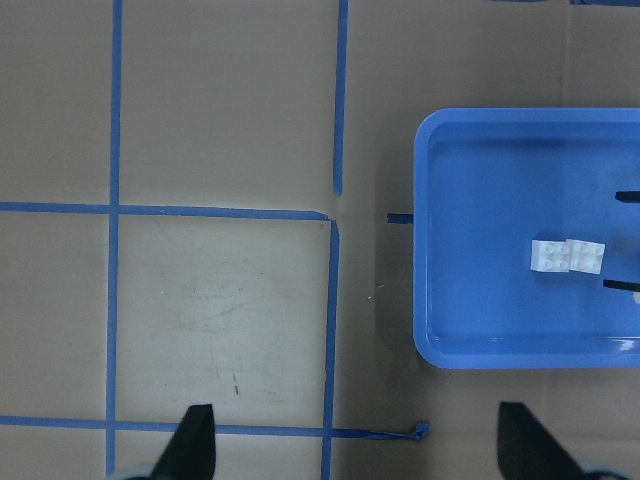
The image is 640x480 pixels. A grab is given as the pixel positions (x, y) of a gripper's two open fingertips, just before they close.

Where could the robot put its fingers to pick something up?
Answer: [[562, 280], [565, 230]]

